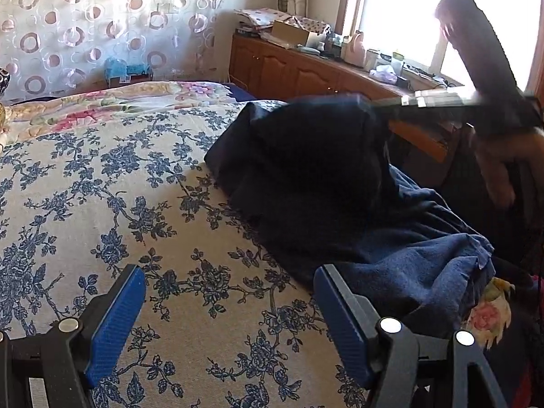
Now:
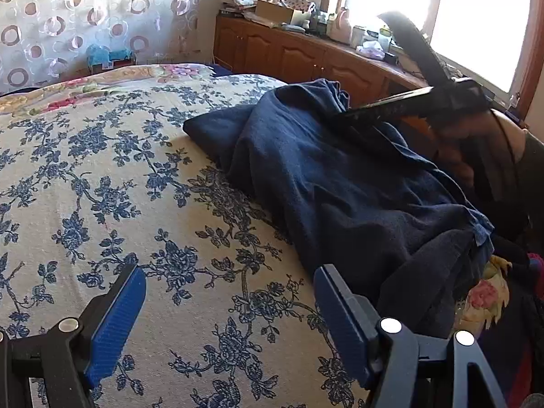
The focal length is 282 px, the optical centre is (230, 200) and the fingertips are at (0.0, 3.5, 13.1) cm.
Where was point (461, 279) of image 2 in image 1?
[465, 303]
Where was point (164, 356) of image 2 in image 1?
[202, 363]
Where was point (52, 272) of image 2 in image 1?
[93, 284]
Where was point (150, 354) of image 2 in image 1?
[189, 361]
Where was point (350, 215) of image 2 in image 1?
[367, 250]
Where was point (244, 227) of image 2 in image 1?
[271, 250]
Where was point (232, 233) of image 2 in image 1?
[261, 254]
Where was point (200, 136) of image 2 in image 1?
[229, 162]
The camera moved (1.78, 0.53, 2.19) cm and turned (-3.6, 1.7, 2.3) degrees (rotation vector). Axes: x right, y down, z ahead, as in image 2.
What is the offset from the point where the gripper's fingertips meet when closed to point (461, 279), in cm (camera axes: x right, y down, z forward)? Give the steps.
Match in image 1: (465, 303)
Lens distortion: too large to triangulate
Depth ≈ 15.2 cm
Right of the camera ≈ 17.4 cm
Down from the camera ≈ 6.0 cm
Offset = (right, down, depth) - fingertips = (17.4, 6.0, 15.2) - (0.0, 3.5, 13.1) = (17.4, 2.5, 2.1) cm
If I closed now, would that point be between the fingertips? no
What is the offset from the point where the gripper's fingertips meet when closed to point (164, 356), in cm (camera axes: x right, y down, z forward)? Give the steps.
Match in image 1: (202, 363)
Lens distortion: too large to triangulate
Depth ≈ 13.0 cm
Right of the camera ≈ -3.5 cm
Down from the camera ≈ 8.3 cm
Offset = (right, down, depth) - fingertips = (-3.5, 8.3, 13.0) - (0.0, 3.5, 13.1) = (-3.5, 4.8, -0.1) cm
If I closed now, would that point be between the fingertips? no
